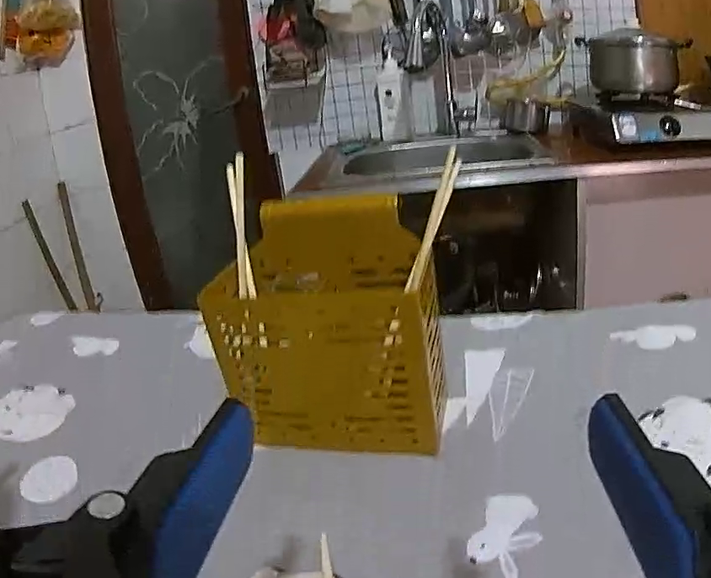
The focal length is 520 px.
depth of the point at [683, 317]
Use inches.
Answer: around 16.5 in
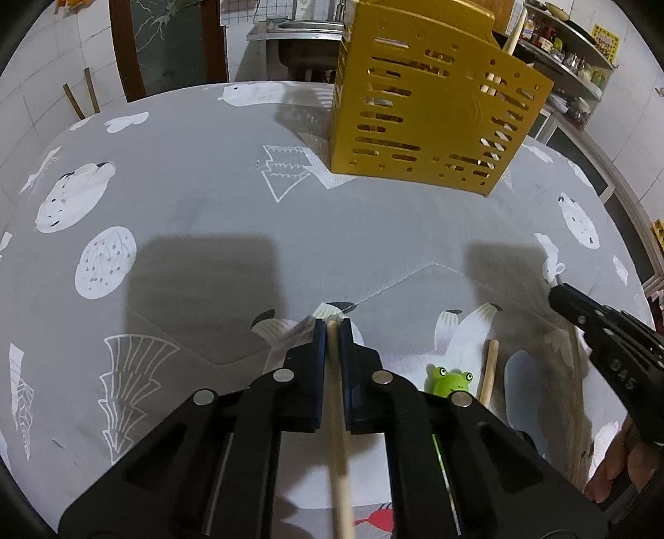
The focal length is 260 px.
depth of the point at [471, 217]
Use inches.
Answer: around 7.1 in
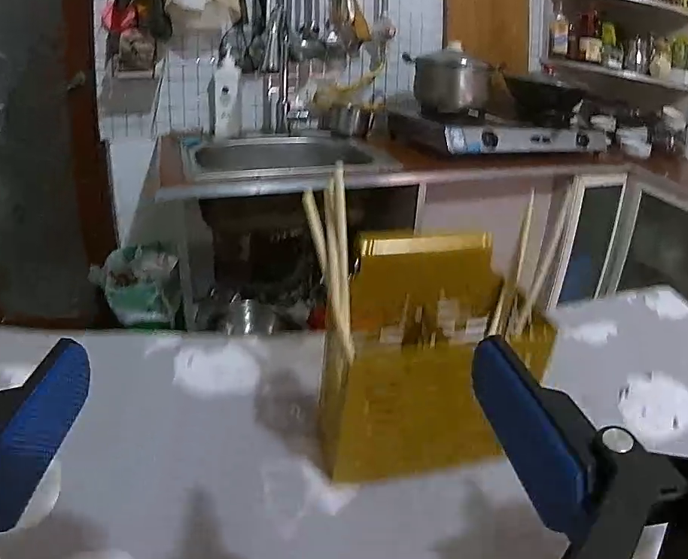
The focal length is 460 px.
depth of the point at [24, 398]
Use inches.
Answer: around 2.9 in
